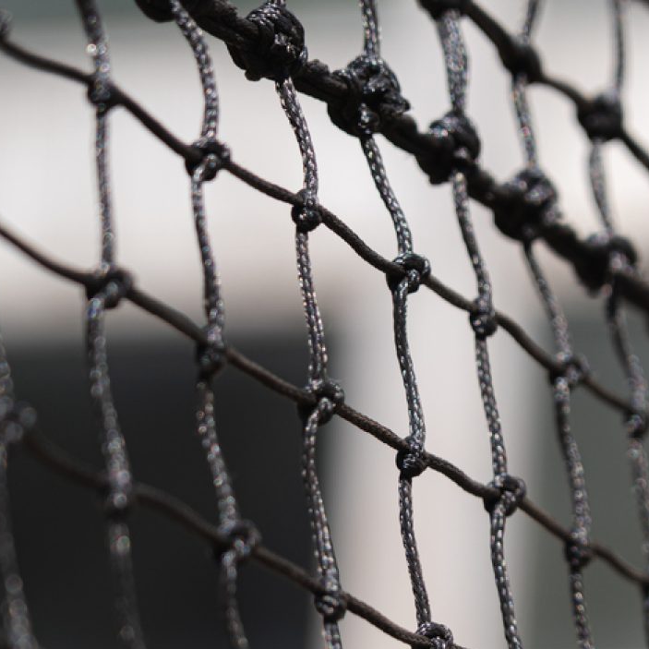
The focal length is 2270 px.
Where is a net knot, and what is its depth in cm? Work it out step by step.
Pixel: (366, 97)
Edge pixels: (349, 133), (383, 61)
Span in pixels = √((383 − 349)² + (133 − 61)²) = 80 px
Real span ≈ 1.5 cm
Depth = focal length × real span / span in pixels = 2270 × 1.5 / 80 = 42.6 cm
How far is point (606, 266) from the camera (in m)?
0.492
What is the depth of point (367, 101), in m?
0.429
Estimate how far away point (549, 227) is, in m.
0.477
